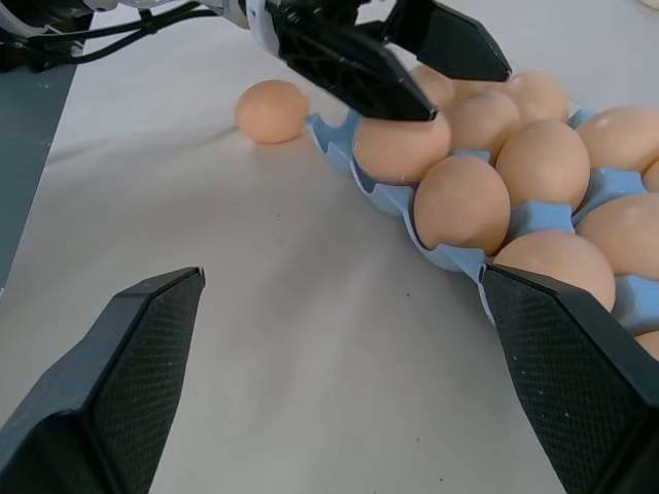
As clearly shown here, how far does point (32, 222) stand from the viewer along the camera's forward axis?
239mm

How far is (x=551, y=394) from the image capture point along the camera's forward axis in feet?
0.239

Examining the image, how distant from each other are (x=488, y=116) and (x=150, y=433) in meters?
0.213

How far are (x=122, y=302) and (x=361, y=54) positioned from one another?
0.143 meters

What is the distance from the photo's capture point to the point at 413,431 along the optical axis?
144 millimetres

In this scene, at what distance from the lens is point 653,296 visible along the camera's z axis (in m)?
0.146

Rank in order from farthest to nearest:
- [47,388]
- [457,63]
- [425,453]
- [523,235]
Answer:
[457,63]
[523,235]
[425,453]
[47,388]

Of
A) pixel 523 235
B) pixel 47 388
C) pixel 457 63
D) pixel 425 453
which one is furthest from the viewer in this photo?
pixel 457 63

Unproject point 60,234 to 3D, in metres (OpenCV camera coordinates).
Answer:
(-0.151, -0.007, 0.231)

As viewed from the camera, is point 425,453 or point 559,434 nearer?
point 559,434

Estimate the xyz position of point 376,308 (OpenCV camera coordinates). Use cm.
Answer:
(2.4, 2.8, 18.4)

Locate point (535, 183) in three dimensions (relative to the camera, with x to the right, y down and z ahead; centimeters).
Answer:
(9.9, -2.9, 18.8)

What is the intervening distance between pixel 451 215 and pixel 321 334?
0.250 feet

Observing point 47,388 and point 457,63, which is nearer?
point 47,388

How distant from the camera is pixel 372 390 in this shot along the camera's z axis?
6.19 inches

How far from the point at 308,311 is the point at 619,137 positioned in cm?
17.6

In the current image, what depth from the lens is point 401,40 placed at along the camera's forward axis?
23.6cm

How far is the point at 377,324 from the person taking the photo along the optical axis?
17.8 centimetres

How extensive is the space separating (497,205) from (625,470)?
0.132m

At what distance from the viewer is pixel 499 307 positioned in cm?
9.5

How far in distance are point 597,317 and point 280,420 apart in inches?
4.54

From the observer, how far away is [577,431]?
66mm

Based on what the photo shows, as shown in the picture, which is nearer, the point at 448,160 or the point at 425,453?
the point at 425,453
